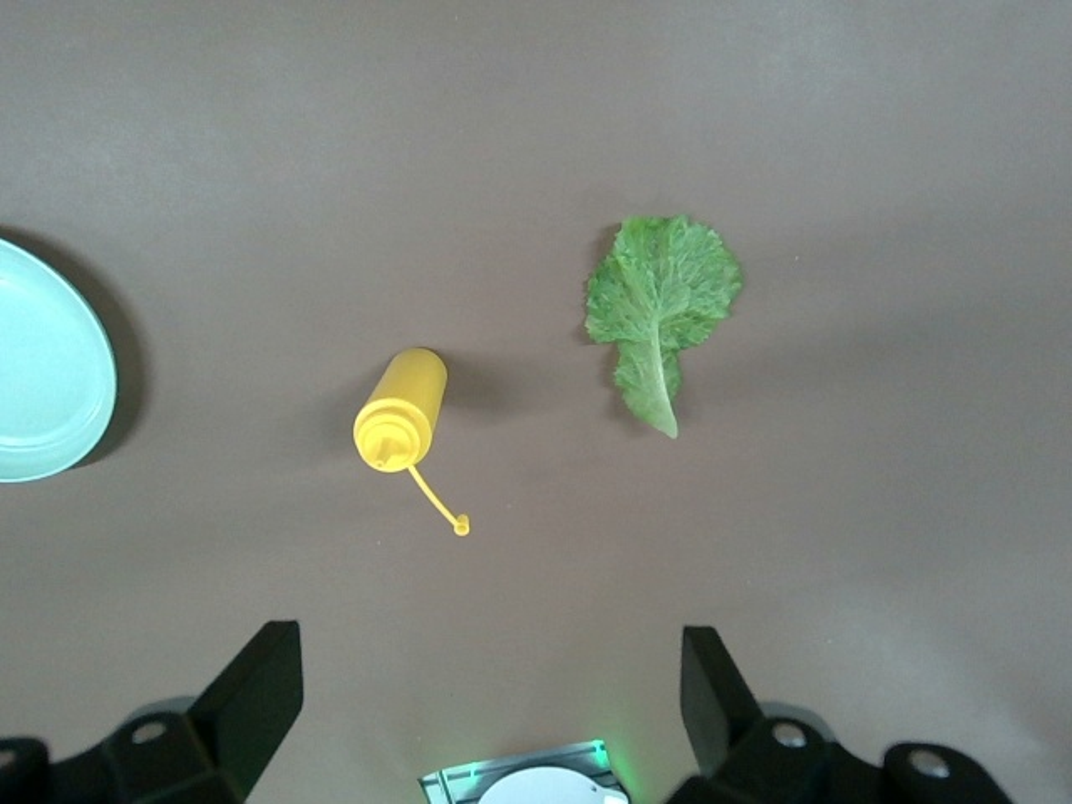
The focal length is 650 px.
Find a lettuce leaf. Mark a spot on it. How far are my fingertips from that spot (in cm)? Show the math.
Where the fingertips would meet: pixel (497, 640), depth ≈ 16.4 cm
Lettuce leaf: pixel (667, 280), depth ≈ 49.5 cm
Forward = object depth − fingertip depth = 49.5 − 16.4 = 33.1 cm
Right of the fingertips ≈ 10.8 cm
Down from the fingertips ≈ -15.5 cm
Total distance = √(forward² + right² + down²) = √(33.1² + 10.8² + (-15.5)²) = 38.1 cm
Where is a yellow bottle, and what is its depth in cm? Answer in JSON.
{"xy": [396, 419], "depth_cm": 38.6}
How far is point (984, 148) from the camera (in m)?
0.495
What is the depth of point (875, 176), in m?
0.497
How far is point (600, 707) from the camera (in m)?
0.658
